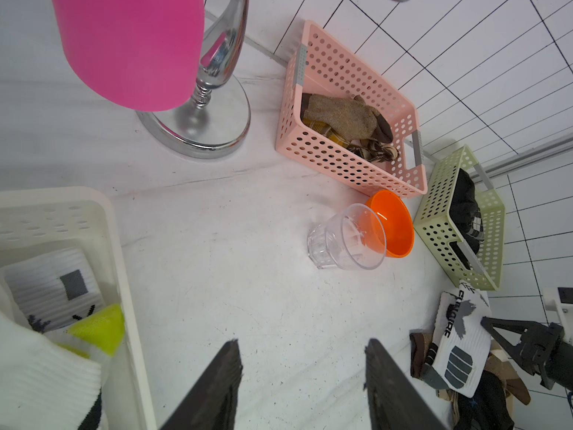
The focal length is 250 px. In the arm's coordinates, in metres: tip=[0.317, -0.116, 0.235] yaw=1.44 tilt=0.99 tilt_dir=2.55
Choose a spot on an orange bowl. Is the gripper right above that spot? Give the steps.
Orange bowl: at (386, 204)
Spot straight below the gripper: (177, 327)
Offset right in the picture ≈ 0.316 m
Offset up in the picture ≈ 0.186 m
Picture right, in the arm's axes = (cos(yaw), sin(yaw)) = (cos(1.44), sin(1.44)) = (0.130, 0.991)
Picture up, in the arm's axes = (-sin(yaw), cos(yaw)) = (-0.991, 0.130)
Move = offset right × picture right + offset up × picture up = 0.316 × (0.130, 0.991) + 0.186 × (-0.991, 0.130) = (-0.143, 0.337) m
Target = tip + move = (0.317, -0.116) + (-0.143, 0.337) = (0.174, 0.221) m
Length of the move = √((-0.143)² + 0.337²) = 0.366 m
Lined up (within 0.02 m)? 0.366 ≥ 0.02, so no
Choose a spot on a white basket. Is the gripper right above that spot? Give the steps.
White basket: at (38, 221)
Spot straight below the gripper: (177, 327)
Offset right in the picture ≈ -0.115 m
Offset up in the picture ≈ 0.071 m
Picture right, in the arm's axes = (cos(yaw), sin(yaw)) = (cos(1.44), sin(1.44)) = (0.130, 0.991)
Picture up, in the arm's axes = (-sin(yaw), cos(yaw)) = (-0.991, 0.130)
Move = offset right × picture right + offset up × picture up = -0.115 × (0.130, 0.991) + 0.071 × (-0.991, 0.130) = (-0.085, -0.105) m
Target = tip + move = (0.317, -0.116) + (-0.085, -0.105) = (0.232, -0.221) m
Length of the move = √((-0.085)² + (-0.105)²) = 0.135 m
Lined up (within 0.02 m)? 0.135 ≥ 0.02, so no
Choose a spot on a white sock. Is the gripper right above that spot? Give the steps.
White sock: at (50, 282)
Spot straight below the gripper: (177, 327)
Offset right in the picture ≈ -0.104 m
Offset up in the picture ≈ 0.035 m
Picture right, in the arm's axes = (cos(yaw), sin(yaw)) = (cos(1.44), sin(1.44)) = (0.130, 0.991)
Picture up, in the arm's axes = (-sin(yaw), cos(yaw)) = (-0.991, 0.130)
Move = offset right × picture right + offset up × picture up = -0.104 × (0.130, 0.991) + 0.035 × (-0.991, 0.130) = (-0.048, -0.099) m
Target = tip + move = (0.317, -0.116) + (-0.048, -0.099) = (0.269, -0.215) m
Length of the move = √((-0.048)² + (-0.099)²) = 0.110 m
Lined up (within 0.02 m)? 0.110 ≥ 0.02, so no
